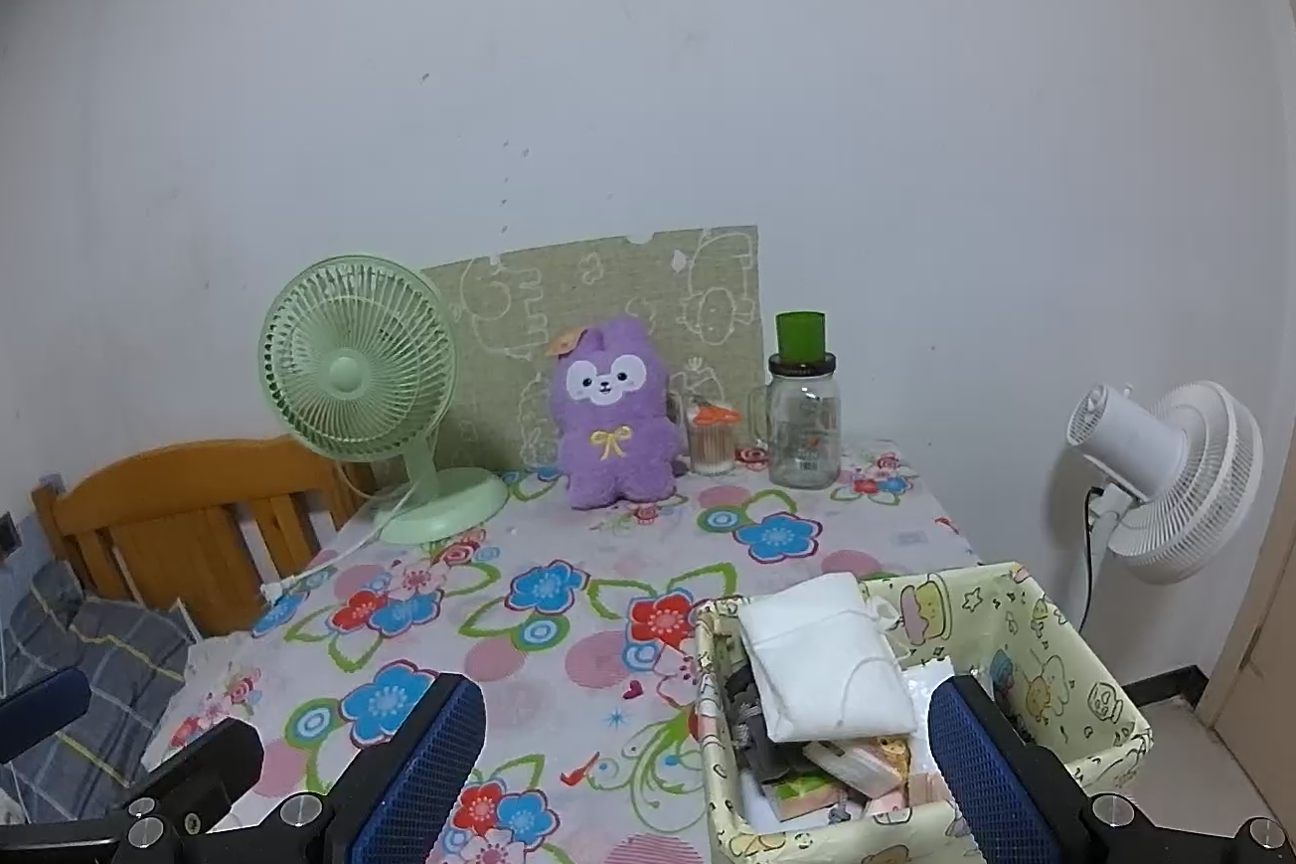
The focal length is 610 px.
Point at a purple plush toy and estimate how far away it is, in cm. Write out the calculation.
Position in the image: (607, 397)
Edges: (554, 419), (664, 405)
Size in the image = √((664 − 554)² + (419 − 405)²) = 111 px
Actual size ≈ 12.5 cm
Depth = focal length × actual size ÷ size in the image = 610 × 12.5 ÷ 111 = 68.7 cm
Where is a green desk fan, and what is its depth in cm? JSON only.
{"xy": [359, 347], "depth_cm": 49.3}
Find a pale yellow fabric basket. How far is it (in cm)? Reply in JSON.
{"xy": [994, 621], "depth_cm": 34.2}
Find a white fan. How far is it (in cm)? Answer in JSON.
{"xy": [1182, 464], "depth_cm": 60.2}
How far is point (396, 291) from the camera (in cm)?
49.0
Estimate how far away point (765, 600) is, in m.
0.307
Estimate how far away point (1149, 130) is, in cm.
57.8
